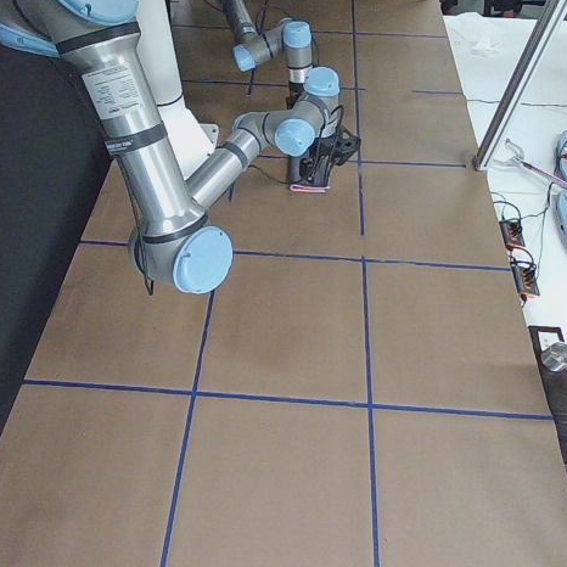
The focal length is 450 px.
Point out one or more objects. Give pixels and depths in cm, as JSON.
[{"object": "pink towel", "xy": [296, 187], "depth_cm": 137.8}, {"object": "orange black connector box", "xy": [511, 230], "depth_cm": 138.1}, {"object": "small metal cup", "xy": [556, 357], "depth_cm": 107.8}, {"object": "crumpled white tissue", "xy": [483, 48], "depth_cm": 203.7}, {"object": "aluminium frame post", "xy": [555, 1], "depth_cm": 102.0}, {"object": "reacher grabber stick", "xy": [518, 160], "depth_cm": 159.4}]
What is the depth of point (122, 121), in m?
0.640
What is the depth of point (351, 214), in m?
1.337
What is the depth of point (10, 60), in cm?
100.6
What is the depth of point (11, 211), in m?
1.090
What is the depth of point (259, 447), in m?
0.955
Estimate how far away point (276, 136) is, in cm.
96.3
